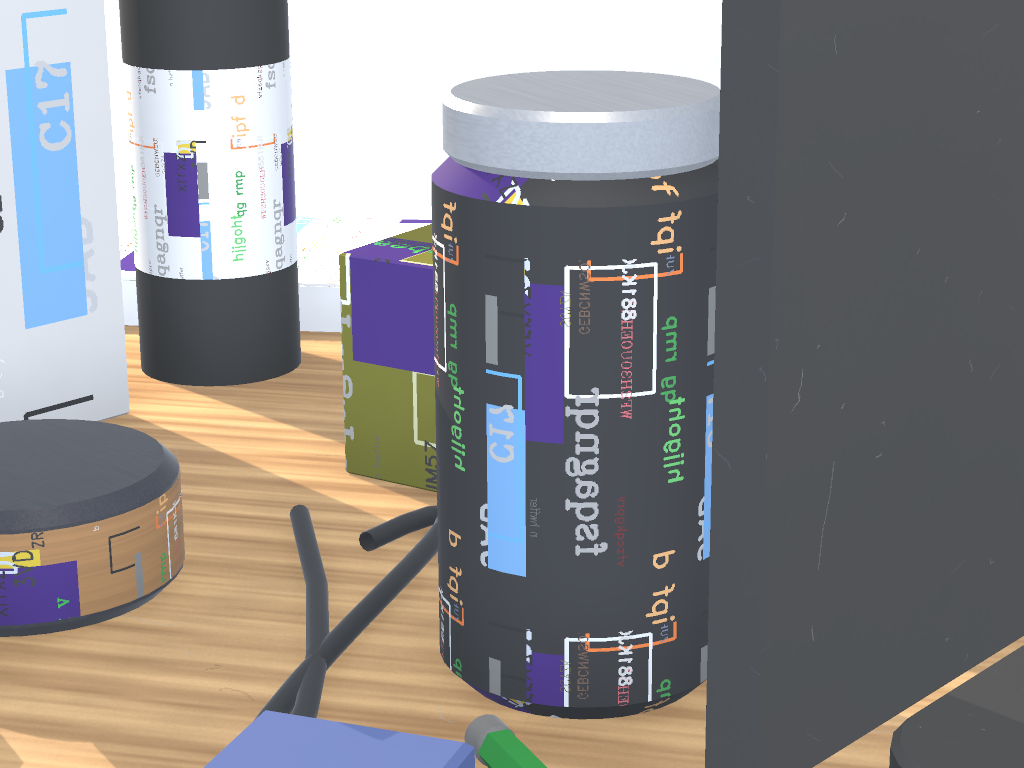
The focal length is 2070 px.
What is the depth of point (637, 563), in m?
0.476
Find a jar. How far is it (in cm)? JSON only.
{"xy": [575, 387], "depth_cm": 46.2}
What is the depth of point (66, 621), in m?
0.539
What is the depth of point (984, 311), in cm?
27.8
